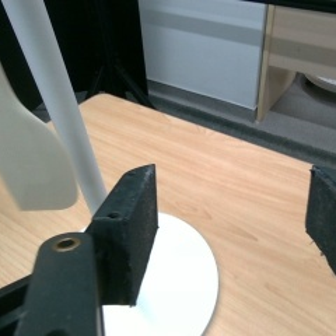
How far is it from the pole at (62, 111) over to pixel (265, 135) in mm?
1493mm.
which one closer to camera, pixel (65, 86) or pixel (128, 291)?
Pixel (128, 291).
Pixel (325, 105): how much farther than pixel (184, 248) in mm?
1335mm.
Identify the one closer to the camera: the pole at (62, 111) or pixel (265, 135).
The pole at (62, 111).
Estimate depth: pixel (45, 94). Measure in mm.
189mm.
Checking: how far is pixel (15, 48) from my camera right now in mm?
1532mm.
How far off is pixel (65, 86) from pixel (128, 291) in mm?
146mm.
